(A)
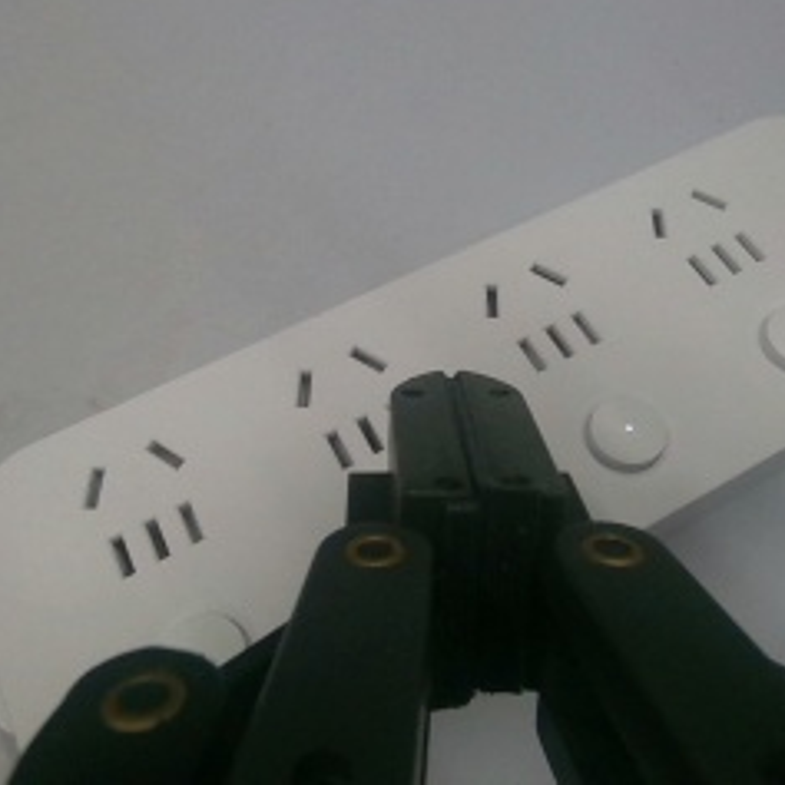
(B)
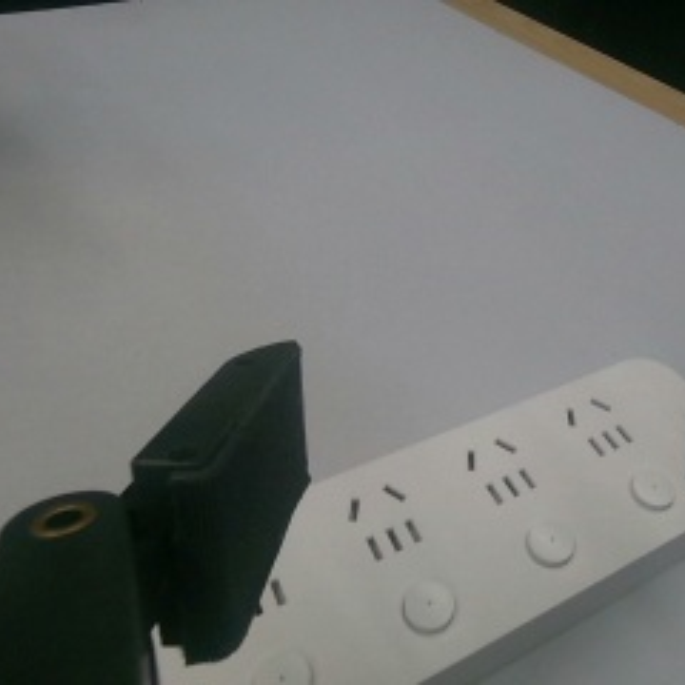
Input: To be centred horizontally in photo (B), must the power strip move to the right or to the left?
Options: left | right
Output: left
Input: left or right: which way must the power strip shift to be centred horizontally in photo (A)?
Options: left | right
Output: right
